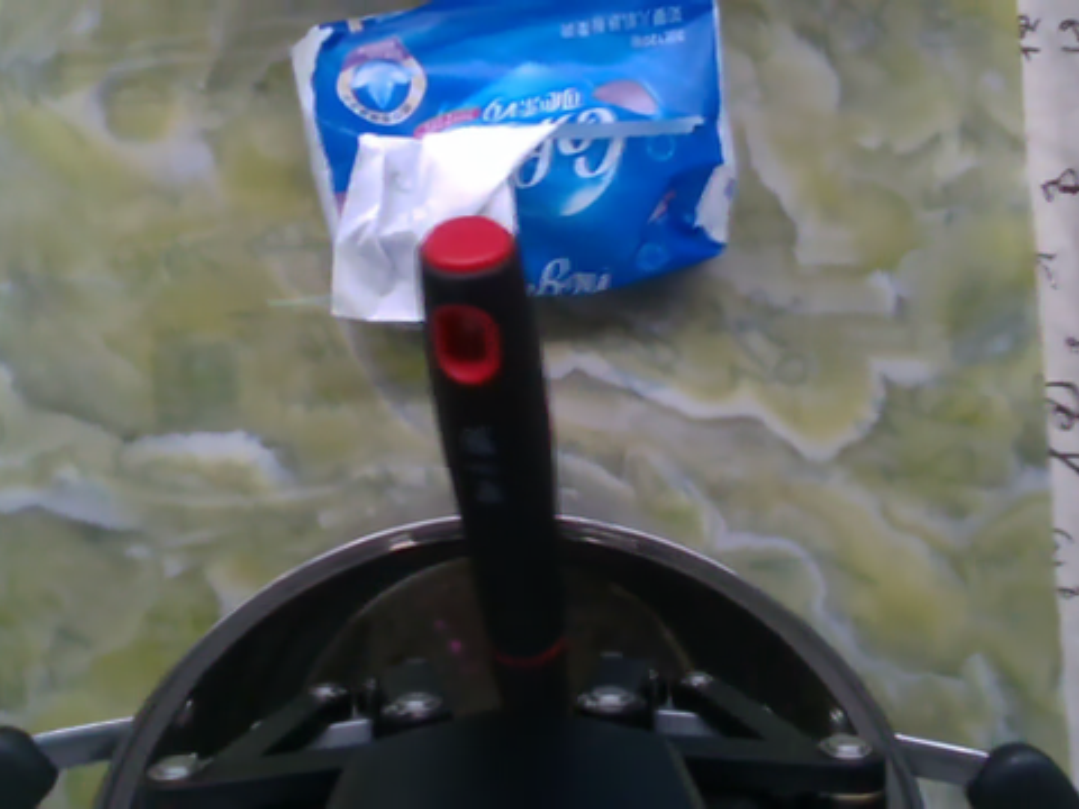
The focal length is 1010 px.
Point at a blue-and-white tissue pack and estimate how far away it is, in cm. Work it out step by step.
Location: (592, 75)
Edge pixels: (318, 177), (725, 114)
Apparent size = √((725 - 318)² + (177 - 114)²) = 412 px
Real size ≈ 14.0 cm
Depth = focal length × real size / apparent size = 1010 × 14.0 / 412 = 34.3 cm
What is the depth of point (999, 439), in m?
0.407
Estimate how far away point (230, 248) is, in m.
0.387
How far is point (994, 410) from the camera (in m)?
0.405
